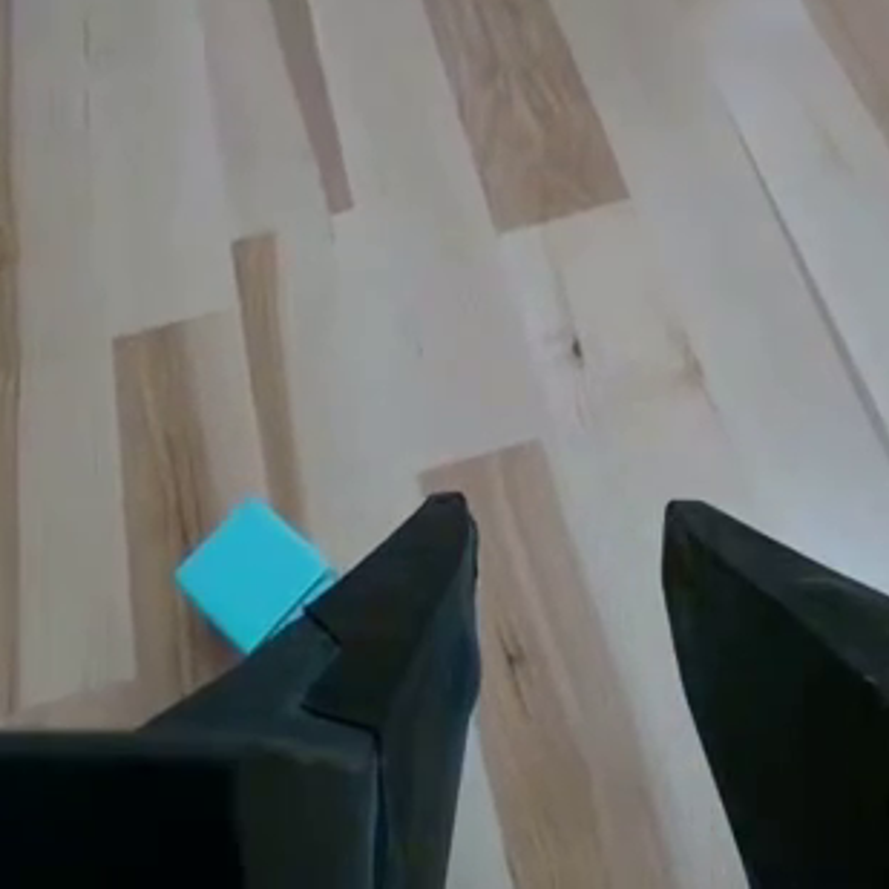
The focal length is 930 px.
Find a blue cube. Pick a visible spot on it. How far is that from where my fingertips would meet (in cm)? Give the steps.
Where the fingertips would meet: pixel (583, 535), depth ≈ 10.9 cm
Blue cube: pixel (254, 571), depth ≈ 23.3 cm
Ahead = object depth − fingertip depth = 23.3 − 10.9 = 12.4 cm
Right of the fingertips ≈ -7.0 cm
Down from the fingertips ≈ 3.0 cm
Straight-line distance = √(ahead² + right² + down²) = √(12.4² + (-7.0)² + 3.0²) = 14.6 cm
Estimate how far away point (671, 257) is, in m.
0.30
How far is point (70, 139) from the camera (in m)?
0.35
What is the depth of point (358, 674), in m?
0.07
